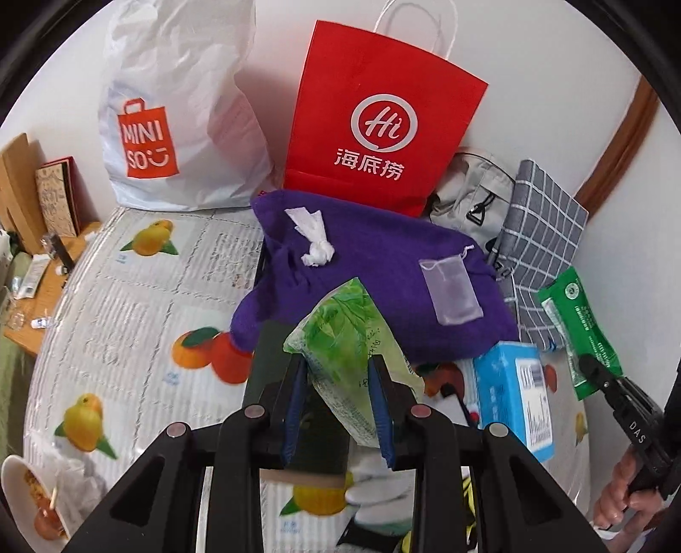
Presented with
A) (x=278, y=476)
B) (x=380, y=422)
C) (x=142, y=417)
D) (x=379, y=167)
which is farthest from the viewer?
(x=379, y=167)

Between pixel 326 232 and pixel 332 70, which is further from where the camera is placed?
pixel 326 232

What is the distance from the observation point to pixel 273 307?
0.257 metres

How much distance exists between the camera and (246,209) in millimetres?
347

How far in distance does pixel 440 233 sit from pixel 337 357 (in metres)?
0.348

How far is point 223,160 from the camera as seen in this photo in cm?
25.2

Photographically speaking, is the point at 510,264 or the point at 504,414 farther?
the point at 510,264

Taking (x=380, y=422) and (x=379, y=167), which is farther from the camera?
(x=379, y=167)

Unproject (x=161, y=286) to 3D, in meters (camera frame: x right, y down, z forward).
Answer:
(-0.198, -0.011, 0.248)

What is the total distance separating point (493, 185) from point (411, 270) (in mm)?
214

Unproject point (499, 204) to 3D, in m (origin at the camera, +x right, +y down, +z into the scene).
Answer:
(0.277, -0.154, 0.364)

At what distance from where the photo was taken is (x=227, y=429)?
6.6cm

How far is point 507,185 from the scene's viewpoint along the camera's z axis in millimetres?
340

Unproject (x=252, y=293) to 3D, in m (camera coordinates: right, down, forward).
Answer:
(-0.077, -0.002, 0.233)

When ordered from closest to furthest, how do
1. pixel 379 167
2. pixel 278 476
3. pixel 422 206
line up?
pixel 278 476, pixel 379 167, pixel 422 206

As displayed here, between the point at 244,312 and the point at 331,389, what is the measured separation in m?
0.140

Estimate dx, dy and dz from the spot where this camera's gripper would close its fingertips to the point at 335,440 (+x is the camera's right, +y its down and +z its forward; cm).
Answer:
(-0.1, 6.5, 3.1)

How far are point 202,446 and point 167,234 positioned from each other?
0.309m

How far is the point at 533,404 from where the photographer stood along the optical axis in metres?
0.222

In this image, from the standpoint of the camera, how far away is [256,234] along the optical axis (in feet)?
1.072

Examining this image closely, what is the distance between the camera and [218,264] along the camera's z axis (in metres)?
0.285

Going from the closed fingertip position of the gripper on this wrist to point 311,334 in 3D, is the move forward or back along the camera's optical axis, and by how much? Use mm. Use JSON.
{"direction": "back", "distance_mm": 19}

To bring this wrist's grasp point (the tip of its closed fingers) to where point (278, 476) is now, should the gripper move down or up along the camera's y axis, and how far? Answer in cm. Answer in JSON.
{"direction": "down", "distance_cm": 8.3}

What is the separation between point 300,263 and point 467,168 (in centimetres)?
30.7

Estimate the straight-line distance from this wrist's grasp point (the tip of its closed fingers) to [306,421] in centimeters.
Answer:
6.4

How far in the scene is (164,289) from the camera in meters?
0.248

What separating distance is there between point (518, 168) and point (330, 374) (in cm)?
45.3
